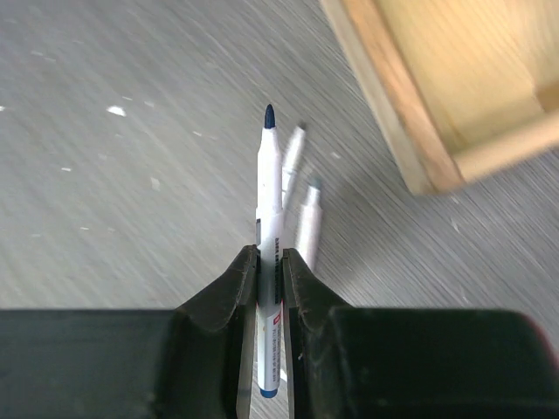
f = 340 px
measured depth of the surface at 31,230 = 27.9 centimetres
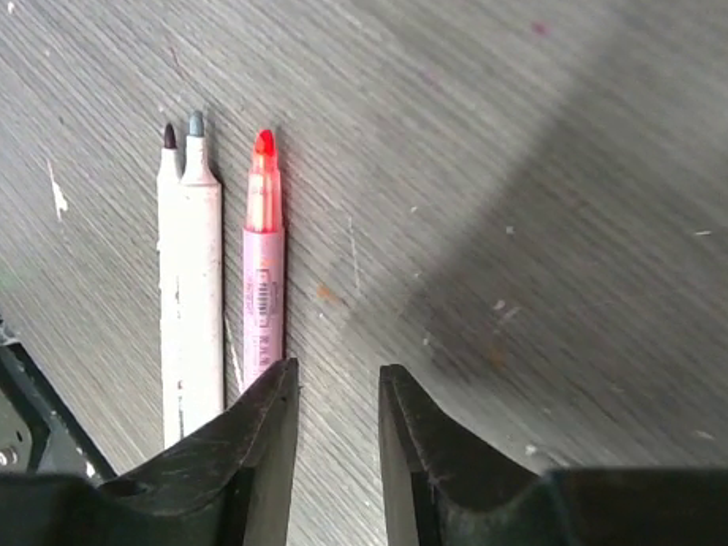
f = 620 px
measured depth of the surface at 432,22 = 13.0 centimetres
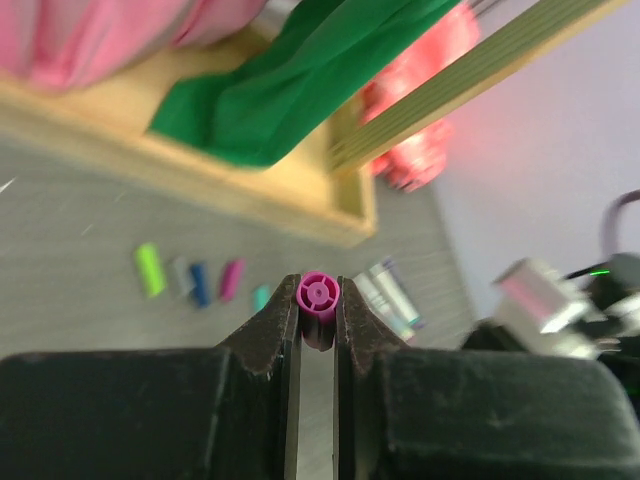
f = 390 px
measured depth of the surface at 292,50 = 40.8 centimetres
